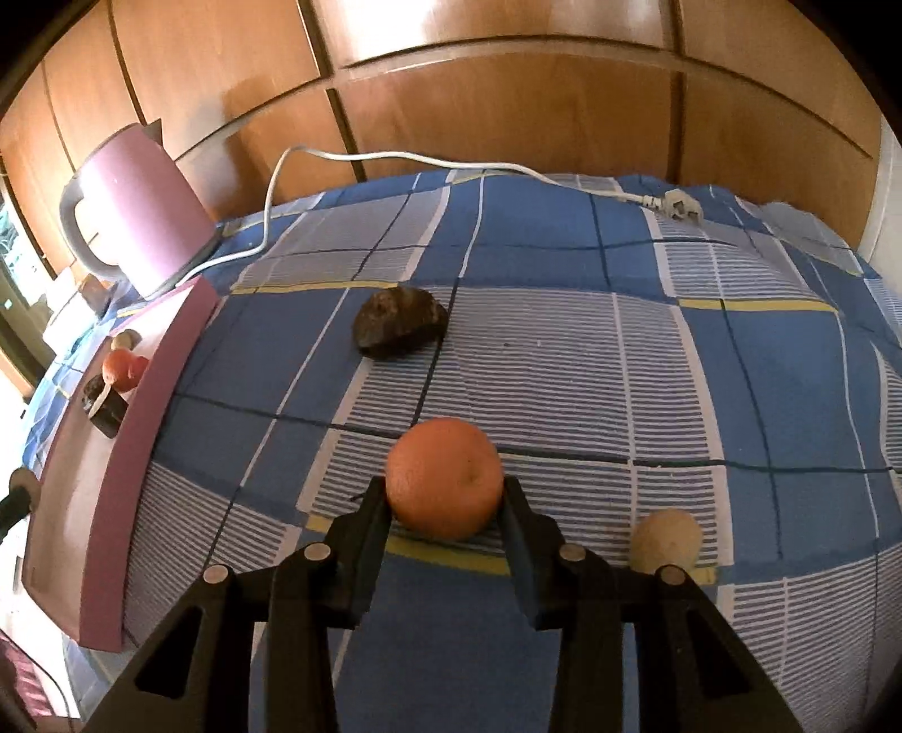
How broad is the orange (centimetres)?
3.7cm

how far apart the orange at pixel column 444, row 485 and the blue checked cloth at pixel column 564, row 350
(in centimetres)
10.0cm

